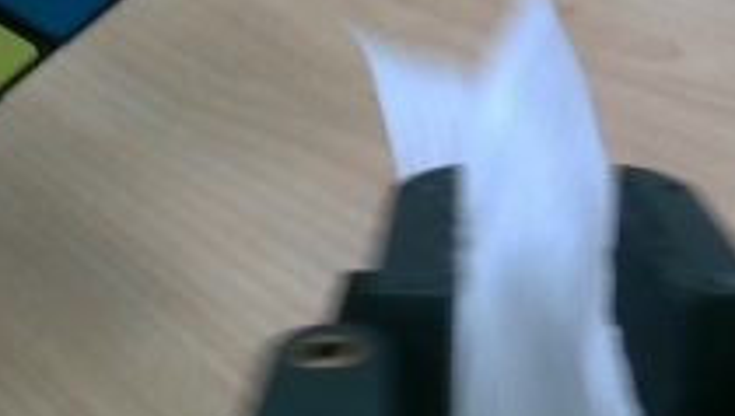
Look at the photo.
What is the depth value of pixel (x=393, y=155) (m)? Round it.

It's roughly 0.22 m from the lens.

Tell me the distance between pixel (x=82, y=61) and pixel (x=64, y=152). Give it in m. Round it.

Just about 0.05 m.

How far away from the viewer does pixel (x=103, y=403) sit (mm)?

187 mm or so.

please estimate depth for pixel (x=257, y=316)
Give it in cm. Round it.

I'd say 20 cm.

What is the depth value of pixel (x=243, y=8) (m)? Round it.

It's about 0.29 m away.

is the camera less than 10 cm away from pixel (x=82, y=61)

No

